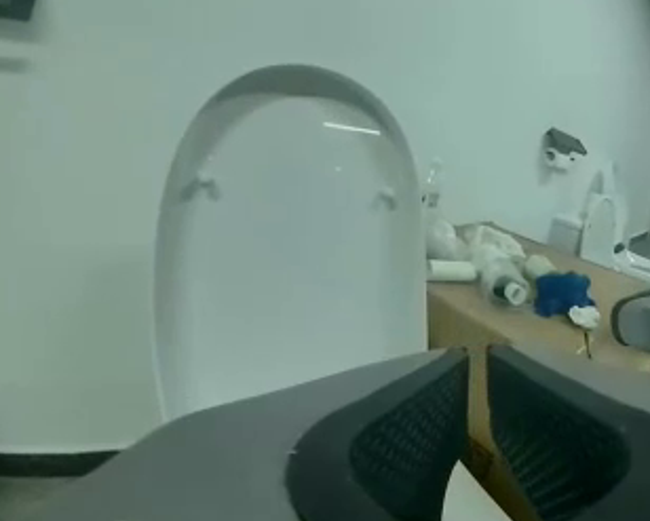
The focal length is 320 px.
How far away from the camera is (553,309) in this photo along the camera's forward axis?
18.10 inches

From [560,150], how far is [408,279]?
1021 mm

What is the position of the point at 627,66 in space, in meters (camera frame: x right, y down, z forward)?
(1.748, -1.136, 1.066)

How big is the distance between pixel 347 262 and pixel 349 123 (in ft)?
0.667

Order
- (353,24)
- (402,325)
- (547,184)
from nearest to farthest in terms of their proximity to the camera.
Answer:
(402,325)
(353,24)
(547,184)

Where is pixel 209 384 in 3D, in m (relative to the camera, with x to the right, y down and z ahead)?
(-0.161, 0.169, 0.465)

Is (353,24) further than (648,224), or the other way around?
(648,224)

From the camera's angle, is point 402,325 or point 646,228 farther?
point 646,228

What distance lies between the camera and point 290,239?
45.6cm

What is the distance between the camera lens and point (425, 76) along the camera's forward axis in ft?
2.327

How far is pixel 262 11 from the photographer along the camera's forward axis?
53.9 centimetres

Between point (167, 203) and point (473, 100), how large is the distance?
2.743ft

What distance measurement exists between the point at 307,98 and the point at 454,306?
1.252 ft

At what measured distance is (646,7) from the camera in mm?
935

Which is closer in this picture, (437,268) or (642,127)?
(437,268)

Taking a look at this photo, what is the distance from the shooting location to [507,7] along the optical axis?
0.686 m

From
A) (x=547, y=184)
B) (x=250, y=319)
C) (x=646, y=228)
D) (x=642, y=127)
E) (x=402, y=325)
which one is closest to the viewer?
(x=250, y=319)

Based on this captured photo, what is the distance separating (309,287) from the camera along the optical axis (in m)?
0.479

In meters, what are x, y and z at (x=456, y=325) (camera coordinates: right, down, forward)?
(0.194, 0.108, 0.472)

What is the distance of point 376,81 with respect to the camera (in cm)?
67.4

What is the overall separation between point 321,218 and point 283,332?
0.550 ft

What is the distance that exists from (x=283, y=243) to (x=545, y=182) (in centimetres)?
115.8

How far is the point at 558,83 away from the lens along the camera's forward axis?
895 millimetres
